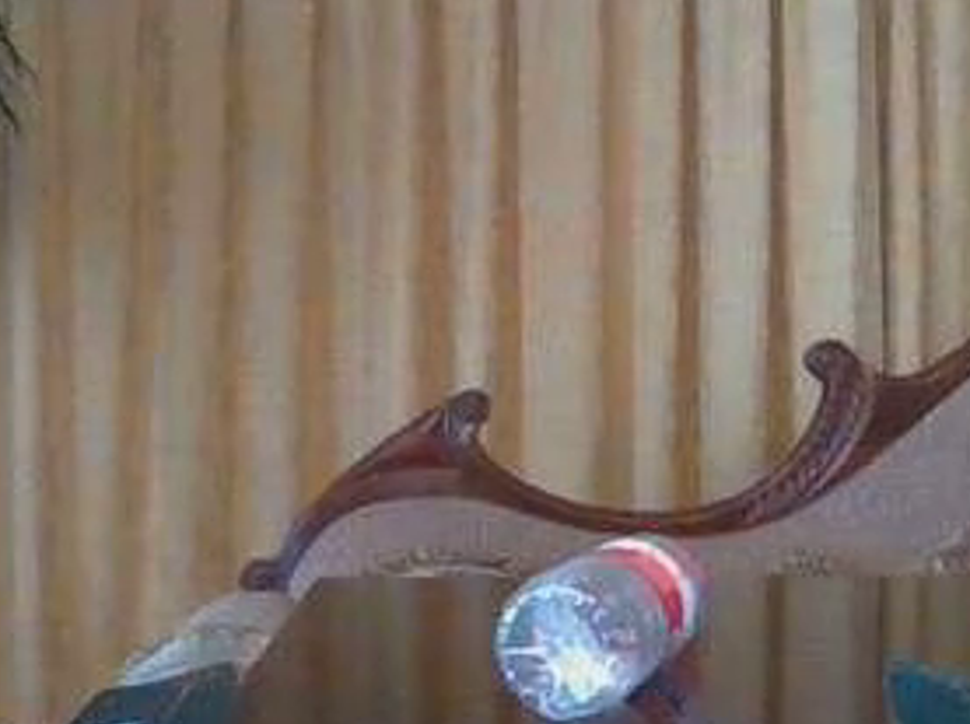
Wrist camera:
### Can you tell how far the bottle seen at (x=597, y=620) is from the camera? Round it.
58 cm

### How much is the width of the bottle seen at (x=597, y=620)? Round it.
6 cm

